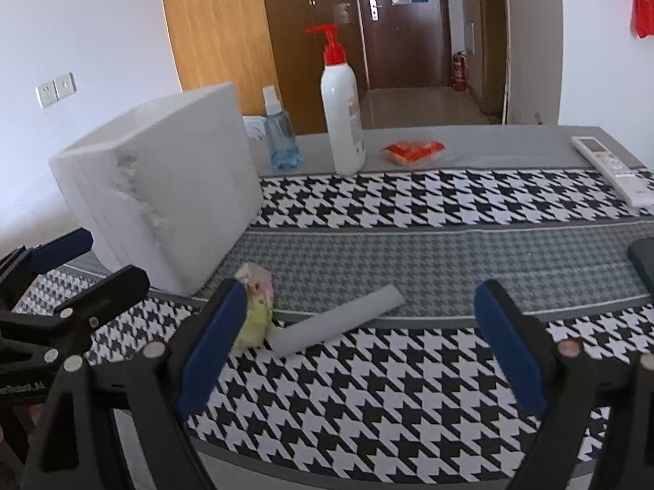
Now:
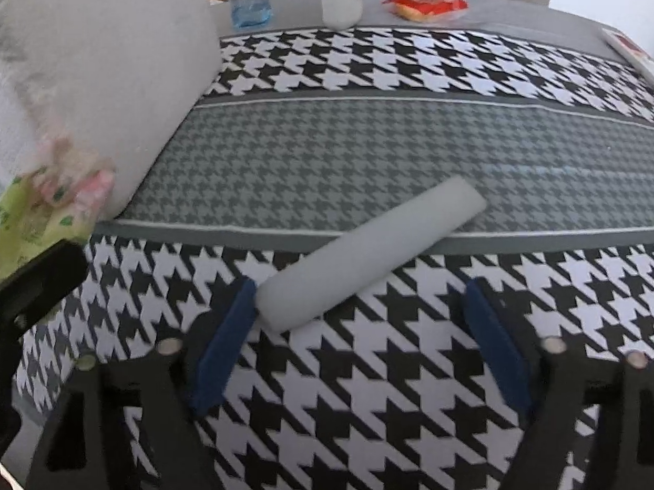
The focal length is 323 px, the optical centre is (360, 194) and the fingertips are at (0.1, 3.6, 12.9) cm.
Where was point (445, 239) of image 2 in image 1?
[378, 320]
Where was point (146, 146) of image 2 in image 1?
[214, 255]
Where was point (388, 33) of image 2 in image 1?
[381, 178]
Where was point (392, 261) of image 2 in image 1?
[342, 328]
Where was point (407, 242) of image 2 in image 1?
[352, 319]
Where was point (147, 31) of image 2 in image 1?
[215, 185]
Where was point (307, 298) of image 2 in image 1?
[295, 343]
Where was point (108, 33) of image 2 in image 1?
[193, 187]
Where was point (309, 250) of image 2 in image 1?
[299, 321]
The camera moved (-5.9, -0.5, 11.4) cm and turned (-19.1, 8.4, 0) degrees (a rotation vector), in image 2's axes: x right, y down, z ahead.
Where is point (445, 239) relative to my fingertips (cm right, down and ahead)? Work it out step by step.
Match in image 1: (378, 320)
Lens distortion: small
Without the rotation = (378, 320) rotated by (19.1, -8.4, 0) degrees = (331, 206)
Parallax in x = 331 - 445 = -114 px
Pixels from centre = 331 - 360 = -29 px
Depth = (focal length * move right - pixels from centre * move ahead) / parallax = (323 * (-5.9) - (-29) * 11.4) / (-114) = (-1905.7 - (-330.6)) / (-114) = -1575.1 / (-114) = 13.8 cm
Right of the camera ≈ 3.8 cm
Down from the camera ≈ 2.0 cm
From the fingertips = (right, down, depth) - fingertips = (3.8, 2.0, 13.8) - (0.1, 3.6, 12.9) = (3.7, -1.6, 0.9) cm
If I closed now, would that point be between the fingertips? maybe
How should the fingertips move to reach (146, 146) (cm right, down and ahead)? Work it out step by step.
Match in image 1: (214, 255)
Lens distortion: too large to triangulate
Estimated depth ≈ 16.4 cm
Right of the camera ≈ -13.0 cm
Down from the camera ≈ -3.0 cm
From the fingertips = (right, down, depth) - fingertips = (-13.0, -3.0, 16.4) - (0.1, 3.6, 12.9) = (-13.1, -6.6, 3.5) cm
If I closed now, would that point be between the fingertips? no
